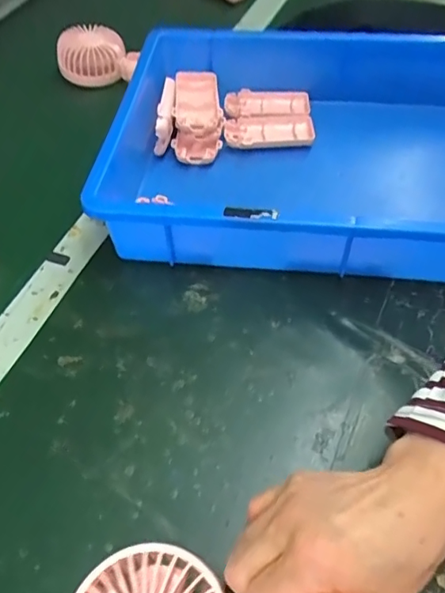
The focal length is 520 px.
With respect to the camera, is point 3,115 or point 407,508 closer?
point 407,508

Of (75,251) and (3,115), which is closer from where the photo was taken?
(75,251)

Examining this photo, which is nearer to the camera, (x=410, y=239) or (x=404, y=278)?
(x=410, y=239)

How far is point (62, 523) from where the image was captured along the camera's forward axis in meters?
0.349

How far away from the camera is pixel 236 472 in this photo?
0.365m

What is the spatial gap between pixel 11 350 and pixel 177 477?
17.7 centimetres

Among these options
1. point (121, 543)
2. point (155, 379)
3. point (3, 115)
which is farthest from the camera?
point (3, 115)

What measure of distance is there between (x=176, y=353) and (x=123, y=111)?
256 mm

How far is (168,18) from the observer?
89.8 cm

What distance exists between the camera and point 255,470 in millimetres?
365

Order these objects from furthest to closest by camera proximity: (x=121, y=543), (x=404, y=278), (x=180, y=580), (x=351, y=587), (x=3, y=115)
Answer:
(x=3, y=115)
(x=404, y=278)
(x=121, y=543)
(x=180, y=580)
(x=351, y=587)

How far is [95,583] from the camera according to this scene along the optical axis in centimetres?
28.3

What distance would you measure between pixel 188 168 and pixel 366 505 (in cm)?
40.2

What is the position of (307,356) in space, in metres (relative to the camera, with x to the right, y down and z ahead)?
(0.069, 0.048, 0.422)

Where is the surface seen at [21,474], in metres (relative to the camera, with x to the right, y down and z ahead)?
(-0.142, 0.126, 0.370)

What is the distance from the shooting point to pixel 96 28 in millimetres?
690

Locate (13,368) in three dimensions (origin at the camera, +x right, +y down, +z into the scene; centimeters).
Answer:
(-16.8, 5.8, 41.9)

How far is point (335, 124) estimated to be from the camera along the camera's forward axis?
616 millimetres

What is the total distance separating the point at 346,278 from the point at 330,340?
0.063 metres

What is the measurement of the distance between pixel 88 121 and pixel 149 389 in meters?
0.423

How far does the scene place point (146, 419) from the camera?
15.37 inches

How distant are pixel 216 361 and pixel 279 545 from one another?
0.594 feet

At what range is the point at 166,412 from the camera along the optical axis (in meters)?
0.394
